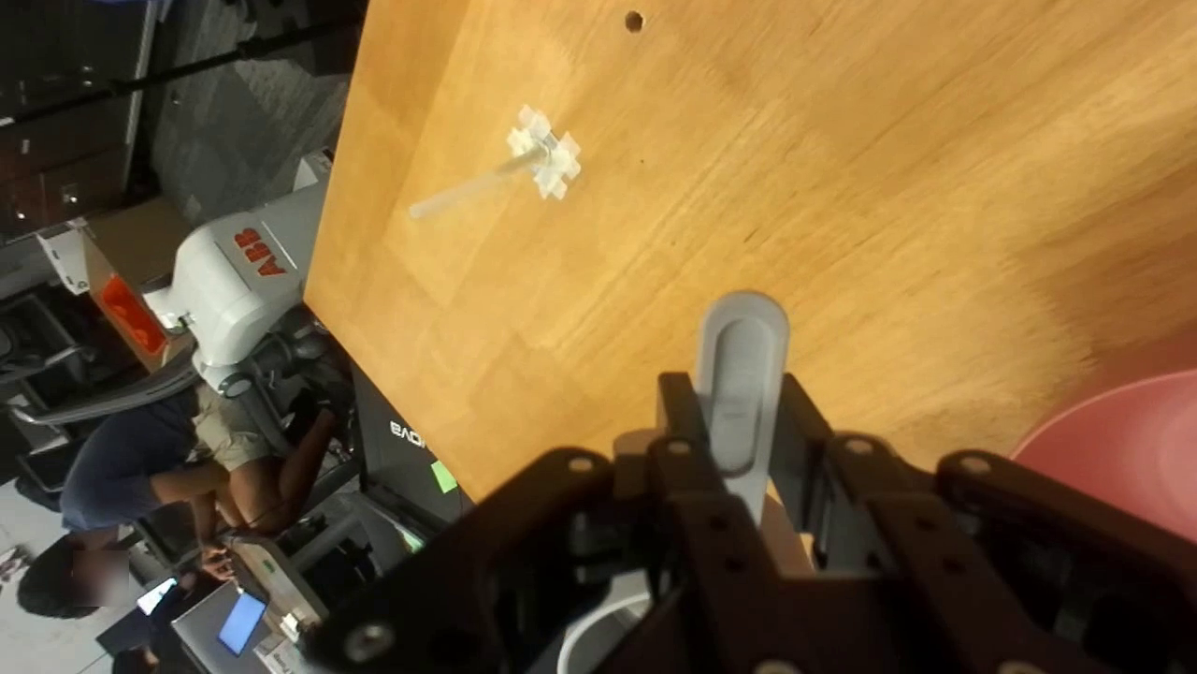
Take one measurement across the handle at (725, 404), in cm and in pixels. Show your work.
Actual size ≈ 1.8 cm
Endpoints: (698, 401), (777, 412)
Size in pixels = √((777 - 698)² + (412 - 401)²) = 80 px
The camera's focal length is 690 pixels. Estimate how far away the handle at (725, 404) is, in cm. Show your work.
Distance = focal length × actual size / size in pixels = 690 × 1.8 / 80 = 15.5 cm
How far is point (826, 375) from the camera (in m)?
0.34
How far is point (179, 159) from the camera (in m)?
2.79
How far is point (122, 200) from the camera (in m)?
3.00
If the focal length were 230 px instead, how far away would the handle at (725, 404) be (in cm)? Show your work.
Distance = focal length × actual size / size in pixels = 230 × 1.8 / 80 = 5.2 cm
